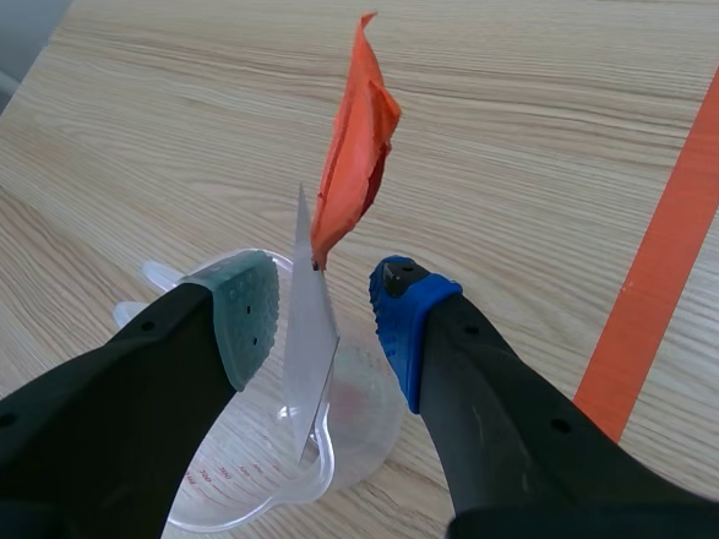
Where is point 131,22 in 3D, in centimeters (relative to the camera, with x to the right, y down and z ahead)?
(-23.2, -25.1, 48.1)

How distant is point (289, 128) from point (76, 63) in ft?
1.116

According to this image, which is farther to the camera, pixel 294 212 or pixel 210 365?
pixel 294 212

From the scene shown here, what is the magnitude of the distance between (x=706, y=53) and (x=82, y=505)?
279 mm

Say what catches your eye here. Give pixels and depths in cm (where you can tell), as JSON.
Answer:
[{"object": "metal plate", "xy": [311, 335]}, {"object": "crumpled orange tag", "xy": [355, 139], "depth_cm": 7.5}]

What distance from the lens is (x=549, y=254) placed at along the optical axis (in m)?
0.218

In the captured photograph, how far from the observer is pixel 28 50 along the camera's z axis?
1008 mm

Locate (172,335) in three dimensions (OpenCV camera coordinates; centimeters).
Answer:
(-3.3, 1.1, 8.4)

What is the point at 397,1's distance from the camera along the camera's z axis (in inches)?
12.43

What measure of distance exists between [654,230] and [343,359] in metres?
0.156

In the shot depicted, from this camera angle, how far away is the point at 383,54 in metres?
0.305

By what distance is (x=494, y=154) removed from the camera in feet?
0.810

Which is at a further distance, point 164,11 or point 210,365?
point 164,11

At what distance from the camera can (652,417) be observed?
7.10 inches

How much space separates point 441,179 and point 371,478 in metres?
0.154

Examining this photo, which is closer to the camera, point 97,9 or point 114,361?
point 114,361

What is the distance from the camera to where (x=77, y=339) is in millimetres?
356

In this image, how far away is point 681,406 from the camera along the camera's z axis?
17.7 cm
